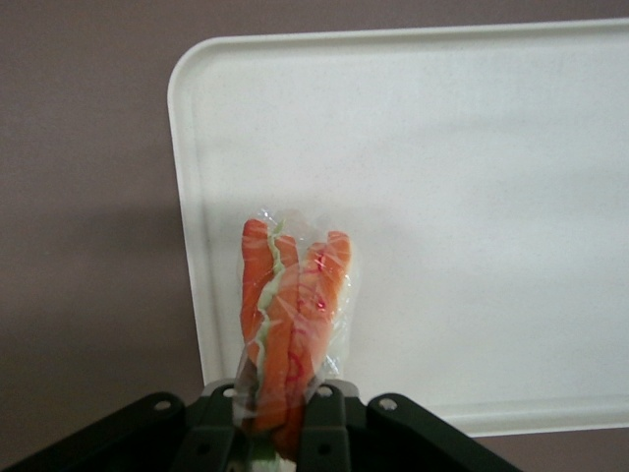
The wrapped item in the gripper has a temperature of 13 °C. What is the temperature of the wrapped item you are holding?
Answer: 13 °C
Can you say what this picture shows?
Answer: A black gripper holds a clear-wrapped, orange food-like item with a green frilly strip over a white tray on a brownish surface.
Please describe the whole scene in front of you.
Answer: Your black gripper is at the bottom of the view, holding an orange, food-like item in clear plastic wrap. Behind it is a white tray with rounded corners and a raised rim, which is otherwise empty. The tray rests on a plain brownish surface.
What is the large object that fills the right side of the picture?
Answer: A white tray
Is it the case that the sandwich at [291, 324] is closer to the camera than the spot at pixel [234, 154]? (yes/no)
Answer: Yes.
